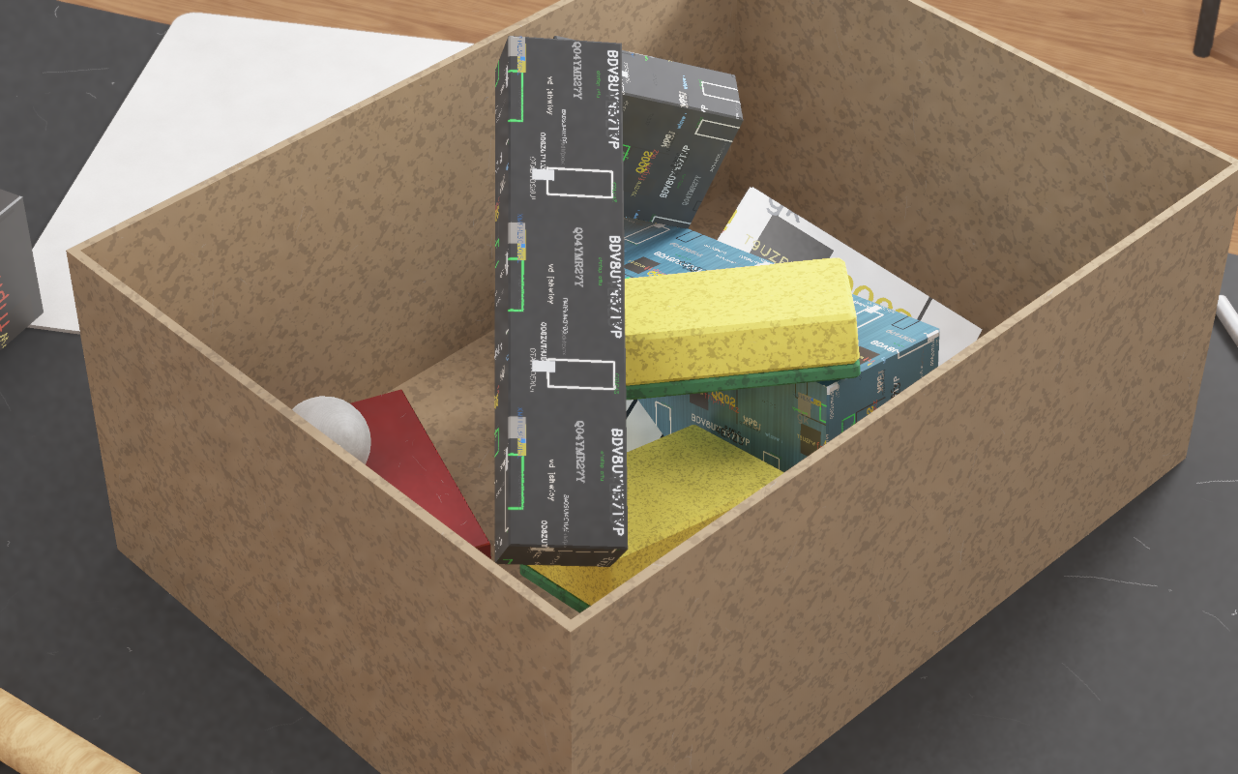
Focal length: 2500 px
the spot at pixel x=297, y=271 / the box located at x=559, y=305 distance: 21 cm.
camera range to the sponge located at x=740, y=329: 99 cm.
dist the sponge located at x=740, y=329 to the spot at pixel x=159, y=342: 23 cm.
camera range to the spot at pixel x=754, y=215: 116 cm.
